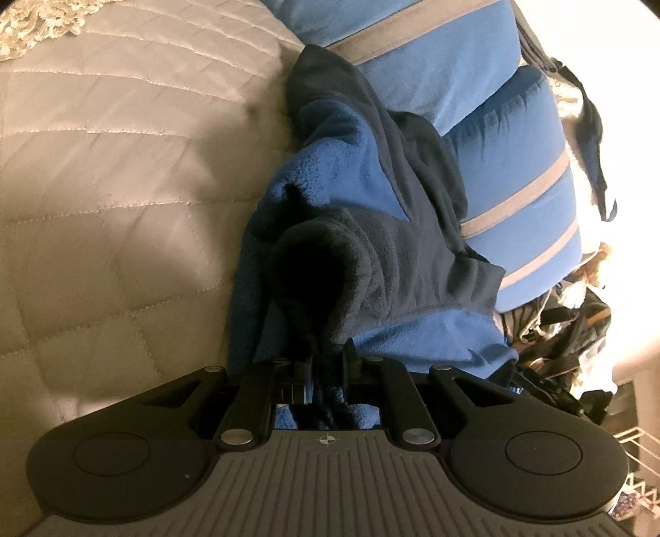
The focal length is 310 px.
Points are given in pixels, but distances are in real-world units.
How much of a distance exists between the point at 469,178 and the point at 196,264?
1.598 feet

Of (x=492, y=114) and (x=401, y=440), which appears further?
(x=492, y=114)

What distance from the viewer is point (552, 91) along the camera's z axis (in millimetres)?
368

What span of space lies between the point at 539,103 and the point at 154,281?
1.969 ft

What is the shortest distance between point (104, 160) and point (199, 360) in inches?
3.65

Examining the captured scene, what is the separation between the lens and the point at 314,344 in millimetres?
120

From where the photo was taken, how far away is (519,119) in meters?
0.389

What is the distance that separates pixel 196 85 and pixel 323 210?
0.117 m

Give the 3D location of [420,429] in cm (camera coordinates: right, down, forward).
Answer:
(2.1, 3.5, 6.0)

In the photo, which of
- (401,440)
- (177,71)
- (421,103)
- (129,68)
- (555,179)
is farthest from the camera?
(555,179)

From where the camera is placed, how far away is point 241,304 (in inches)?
5.17

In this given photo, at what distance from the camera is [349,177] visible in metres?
0.183

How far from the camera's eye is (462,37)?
11.07 inches

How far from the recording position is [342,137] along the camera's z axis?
188mm

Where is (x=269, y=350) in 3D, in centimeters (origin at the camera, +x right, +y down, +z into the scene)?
(-2.4, 3.1, 12.0)

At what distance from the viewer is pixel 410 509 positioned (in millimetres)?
39

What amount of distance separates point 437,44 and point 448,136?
166 mm

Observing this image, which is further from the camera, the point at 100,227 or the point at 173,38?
the point at 173,38

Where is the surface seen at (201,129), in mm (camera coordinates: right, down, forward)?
(-69, -80, 142)

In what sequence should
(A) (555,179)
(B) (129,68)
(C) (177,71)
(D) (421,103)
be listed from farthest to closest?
(A) (555,179), (D) (421,103), (C) (177,71), (B) (129,68)

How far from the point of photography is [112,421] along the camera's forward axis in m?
0.054

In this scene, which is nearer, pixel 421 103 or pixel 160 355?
pixel 160 355

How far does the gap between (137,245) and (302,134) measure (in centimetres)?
16.7
